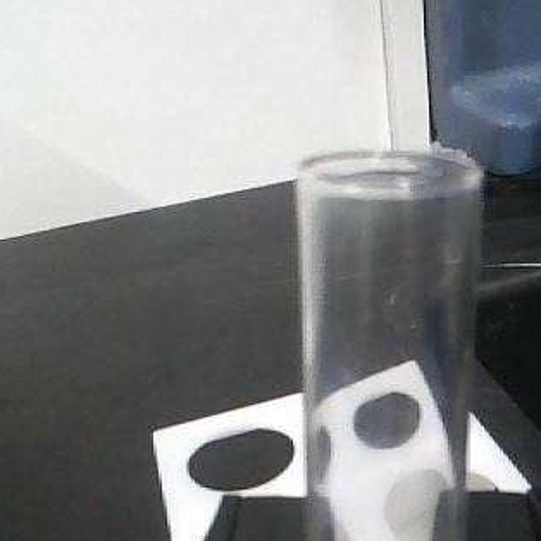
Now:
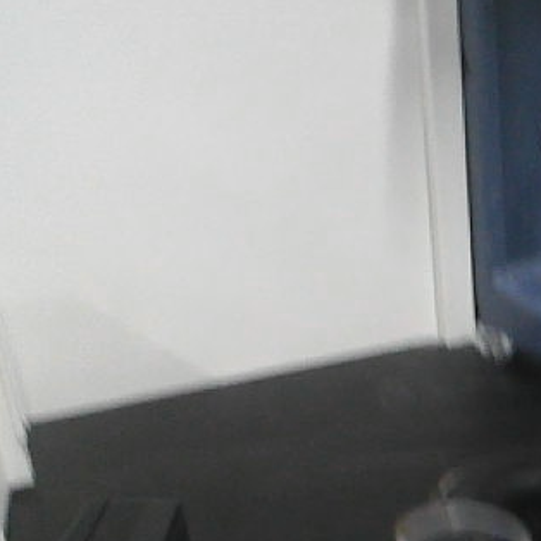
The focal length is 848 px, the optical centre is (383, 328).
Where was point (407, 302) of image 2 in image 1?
[358, 122]
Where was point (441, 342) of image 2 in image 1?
hidden
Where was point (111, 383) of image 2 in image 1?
[41, 211]
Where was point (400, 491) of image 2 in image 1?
hidden
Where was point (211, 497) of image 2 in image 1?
[149, 316]
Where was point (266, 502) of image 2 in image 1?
[208, 319]
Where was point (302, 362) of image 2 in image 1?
[248, 188]
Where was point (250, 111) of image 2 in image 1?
out of view
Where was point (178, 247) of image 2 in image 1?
[102, 56]
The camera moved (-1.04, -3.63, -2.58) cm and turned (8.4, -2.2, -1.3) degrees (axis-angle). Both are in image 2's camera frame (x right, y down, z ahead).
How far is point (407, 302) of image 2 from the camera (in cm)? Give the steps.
Same point in image 1: (358, 122)
Lens distortion: small
With the camera's turn undone = (358, 122) rotated by (-8.4, 2.2, 1.3) degrees = (394, 250)
Parallax in y = 250 - 302 = -52 px
Pixels from centre = 250 - 328 = -78 px
Depth = (focal length × move down - pixels from centre × move ahead) / parallax = (848 × (-3.63) - (-78) × (-2.58)) / (-52) = (-3078.24 - 201.24) / (-52) = -3279.48 / (-52) = 63.1 cm
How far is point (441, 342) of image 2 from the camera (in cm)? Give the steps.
Same point in image 1: hidden, so can't triangulate
Depth ≈ 64.3 cm
